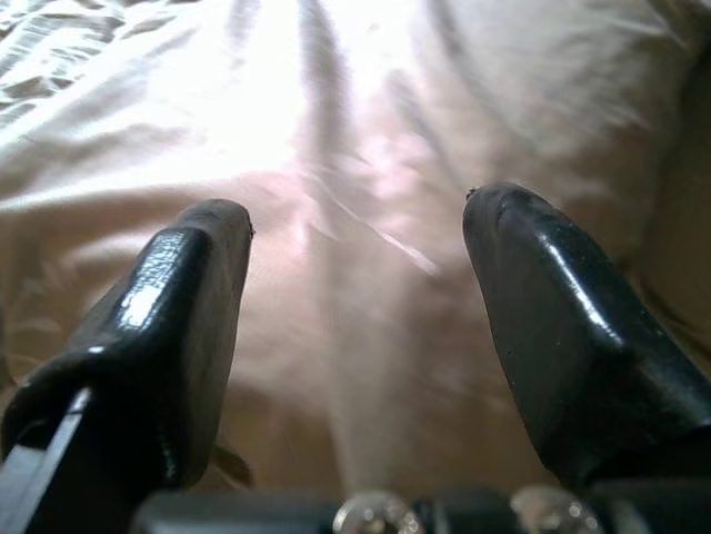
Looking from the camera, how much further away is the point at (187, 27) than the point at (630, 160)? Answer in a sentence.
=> The point at (187, 27) is more remote from the camera than the point at (630, 160) by 84 millimetres.
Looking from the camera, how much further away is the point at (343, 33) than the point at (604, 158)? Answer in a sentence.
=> The point at (343, 33) is more remote from the camera than the point at (604, 158) by 59 millimetres.
